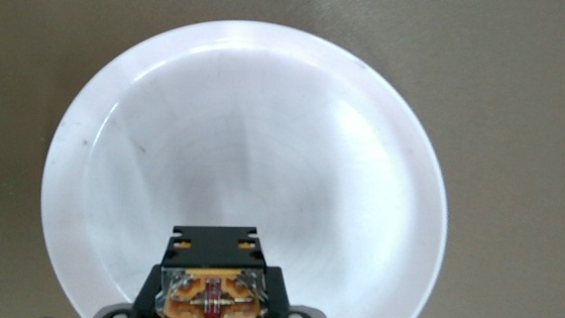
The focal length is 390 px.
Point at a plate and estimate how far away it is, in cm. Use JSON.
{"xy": [219, 123], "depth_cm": 18.2}
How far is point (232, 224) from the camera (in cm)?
19.4
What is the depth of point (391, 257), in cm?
18.7
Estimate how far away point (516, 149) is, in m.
0.176
